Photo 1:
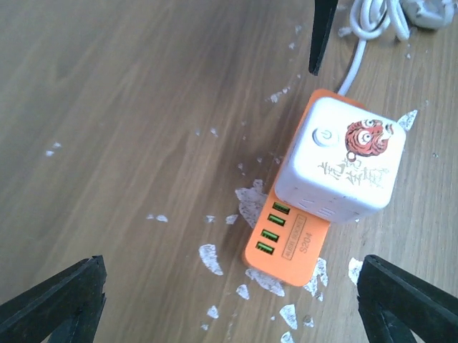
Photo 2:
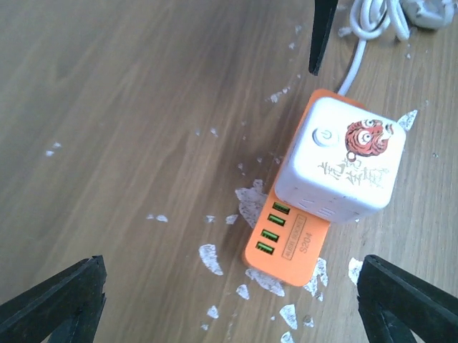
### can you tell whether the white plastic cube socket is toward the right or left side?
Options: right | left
right

